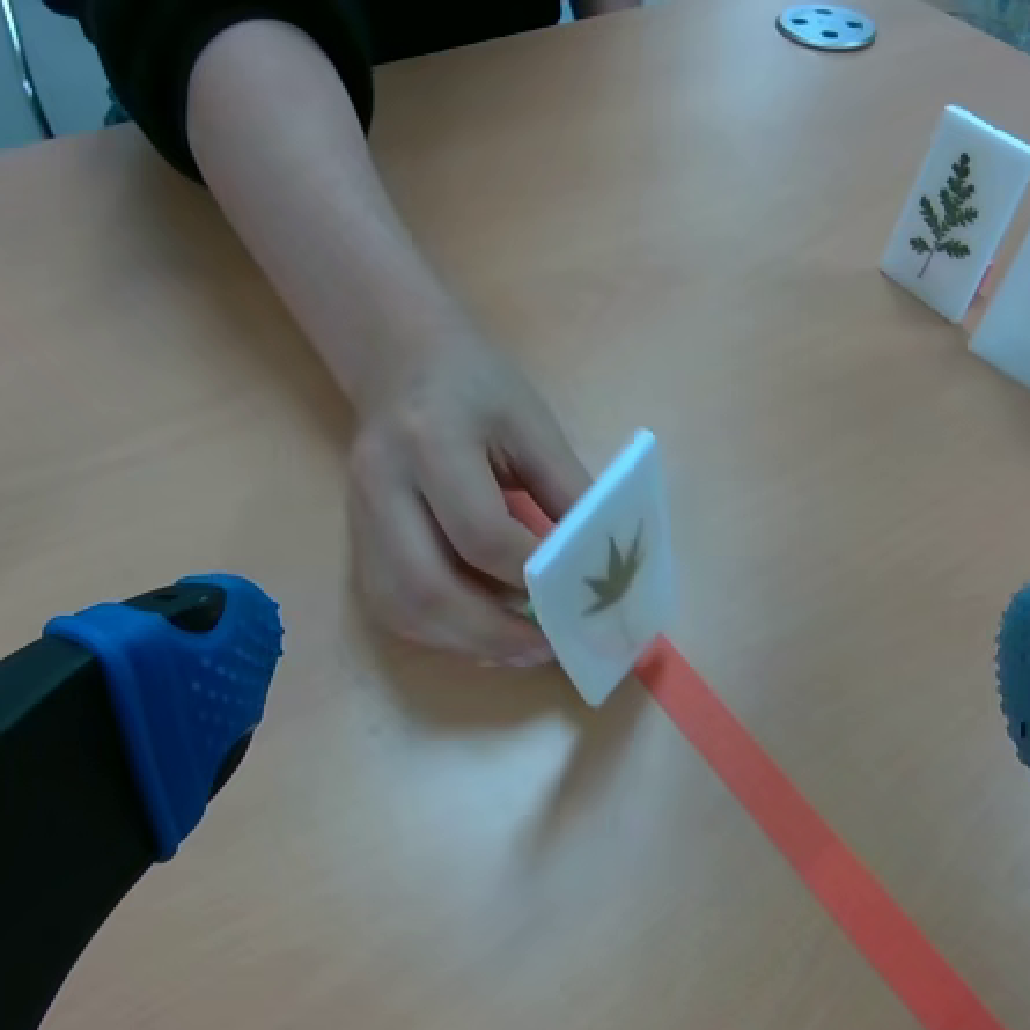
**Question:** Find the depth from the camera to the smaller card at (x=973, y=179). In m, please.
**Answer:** 0.439 metres.

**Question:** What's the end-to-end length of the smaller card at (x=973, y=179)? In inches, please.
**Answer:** 3.5 inches.

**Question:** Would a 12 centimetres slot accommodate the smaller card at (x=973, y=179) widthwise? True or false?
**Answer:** True.

